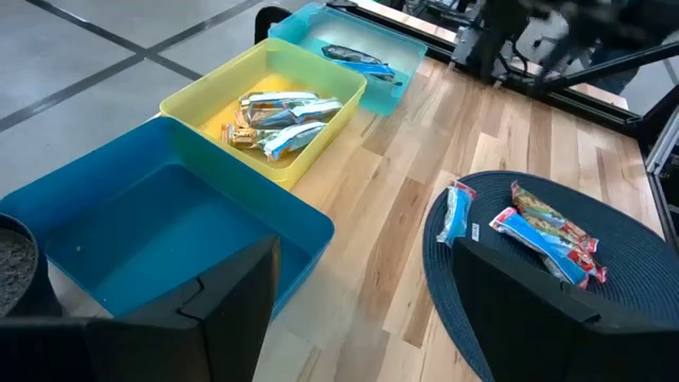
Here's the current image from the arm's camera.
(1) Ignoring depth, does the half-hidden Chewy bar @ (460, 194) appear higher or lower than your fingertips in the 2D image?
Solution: The half-hidden Chewy bar @ (460, 194) is higher in the 2D image.
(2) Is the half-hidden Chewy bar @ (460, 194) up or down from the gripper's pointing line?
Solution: Move down.
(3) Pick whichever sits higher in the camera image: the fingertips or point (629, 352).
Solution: The fingertips are higher in the camera image.
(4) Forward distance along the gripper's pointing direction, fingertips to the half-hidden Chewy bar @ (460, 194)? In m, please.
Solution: 0.35 m in the pointing direction.
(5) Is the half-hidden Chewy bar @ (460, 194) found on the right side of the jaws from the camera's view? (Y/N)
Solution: Y.
